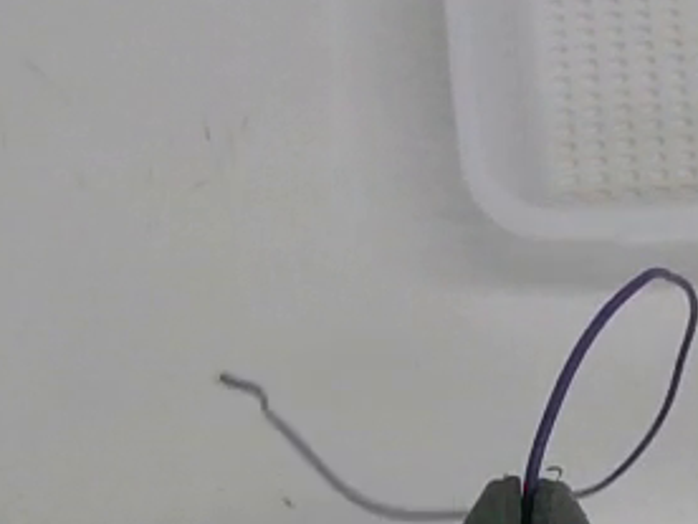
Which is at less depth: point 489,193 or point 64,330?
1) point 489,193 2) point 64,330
1) point 489,193
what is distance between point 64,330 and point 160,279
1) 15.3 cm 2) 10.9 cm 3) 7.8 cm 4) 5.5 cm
4) 5.5 cm
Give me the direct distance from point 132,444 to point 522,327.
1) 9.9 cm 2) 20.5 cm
2) 20.5 cm
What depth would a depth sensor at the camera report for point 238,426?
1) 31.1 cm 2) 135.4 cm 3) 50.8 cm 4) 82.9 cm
3) 50.8 cm
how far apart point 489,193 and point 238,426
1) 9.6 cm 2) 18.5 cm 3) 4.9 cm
2) 18.5 cm
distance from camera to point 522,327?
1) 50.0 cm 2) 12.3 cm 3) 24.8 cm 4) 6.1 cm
1) 50.0 cm
